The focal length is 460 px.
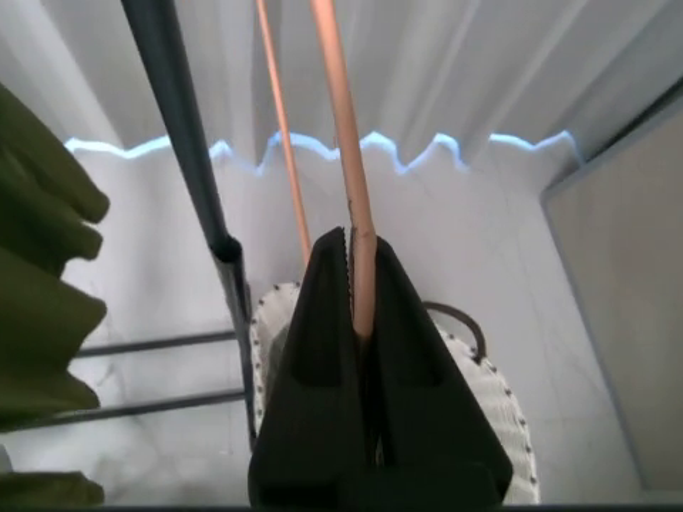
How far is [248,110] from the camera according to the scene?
3.444ft

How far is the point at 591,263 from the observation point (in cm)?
127.6

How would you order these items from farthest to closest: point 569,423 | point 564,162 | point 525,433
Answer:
1. point 564,162
2. point 569,423
3. point 525,433

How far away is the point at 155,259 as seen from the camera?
1.16 meters

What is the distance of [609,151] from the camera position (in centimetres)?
122.1

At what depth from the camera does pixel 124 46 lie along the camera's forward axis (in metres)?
0.93

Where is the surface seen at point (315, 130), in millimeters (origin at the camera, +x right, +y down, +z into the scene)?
(-75, -340, 1237)

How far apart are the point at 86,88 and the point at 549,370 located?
132.9 cm

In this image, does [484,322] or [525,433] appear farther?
[484,322]

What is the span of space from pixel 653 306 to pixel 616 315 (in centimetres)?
10.3

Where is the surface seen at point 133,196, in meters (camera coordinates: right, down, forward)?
(-0.570, -0.162, 1.213)

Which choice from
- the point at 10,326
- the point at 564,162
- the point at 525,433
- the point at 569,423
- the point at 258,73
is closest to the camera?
the point at 10,326

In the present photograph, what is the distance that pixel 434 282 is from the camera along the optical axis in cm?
125.8

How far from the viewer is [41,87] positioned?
0.99 m

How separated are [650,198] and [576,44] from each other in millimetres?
396

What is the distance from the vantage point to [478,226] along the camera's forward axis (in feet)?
4.42

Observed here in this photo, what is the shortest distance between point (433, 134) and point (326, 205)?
35.5cm

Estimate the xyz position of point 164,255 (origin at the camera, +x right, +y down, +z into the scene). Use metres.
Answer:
(-0.463, -0.003, 1.167)

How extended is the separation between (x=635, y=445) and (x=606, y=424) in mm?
73

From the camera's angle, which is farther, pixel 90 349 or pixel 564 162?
pixel 564 162

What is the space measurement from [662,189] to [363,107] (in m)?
0.72

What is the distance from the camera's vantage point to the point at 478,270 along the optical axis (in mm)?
1295
